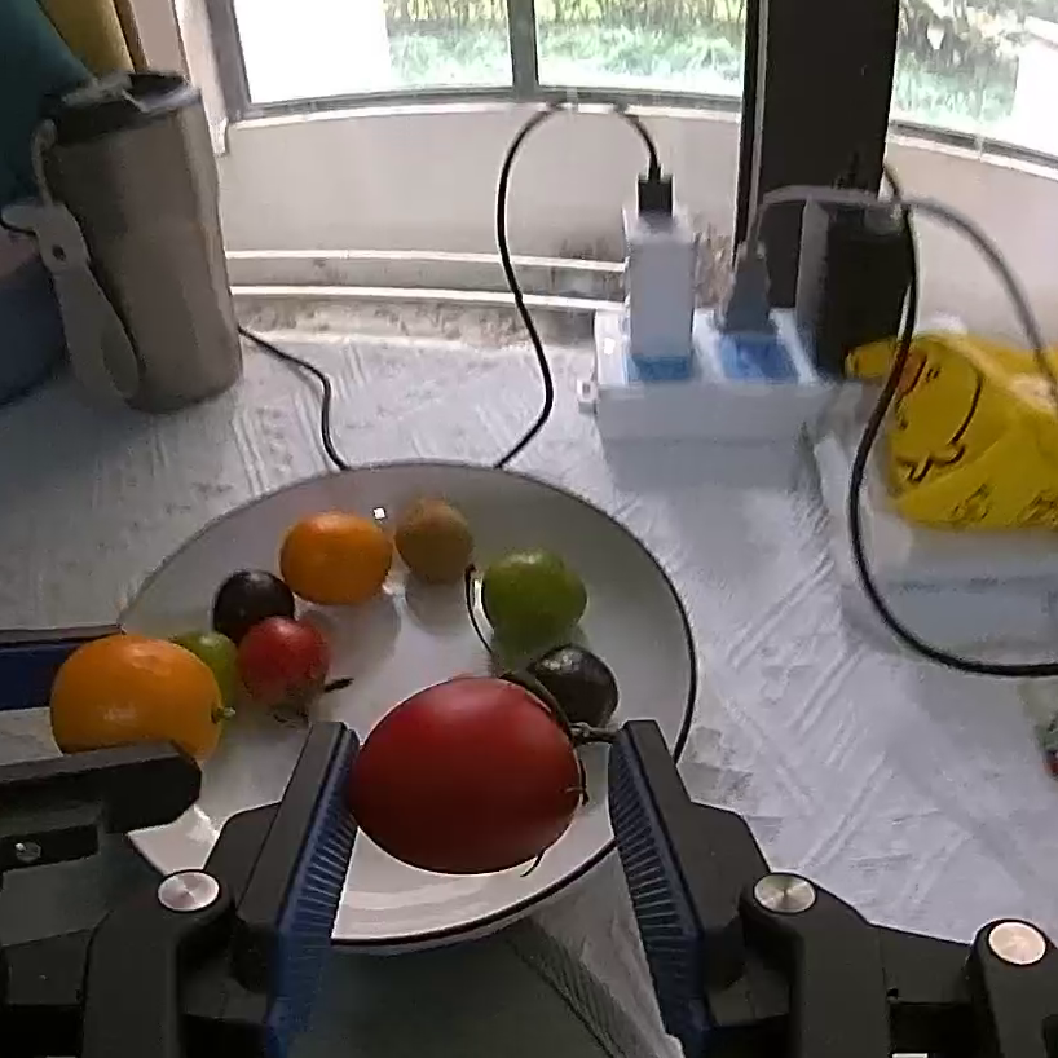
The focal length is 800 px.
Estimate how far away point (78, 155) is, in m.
0.278
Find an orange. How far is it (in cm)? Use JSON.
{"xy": [123, 688], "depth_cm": 14.4}
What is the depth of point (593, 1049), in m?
0.162
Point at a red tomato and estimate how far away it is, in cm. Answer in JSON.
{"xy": [468, 781], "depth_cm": 10.4}
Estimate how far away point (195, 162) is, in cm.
31.6
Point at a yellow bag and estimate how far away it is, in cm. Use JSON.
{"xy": [979, 449], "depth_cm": 22.6}
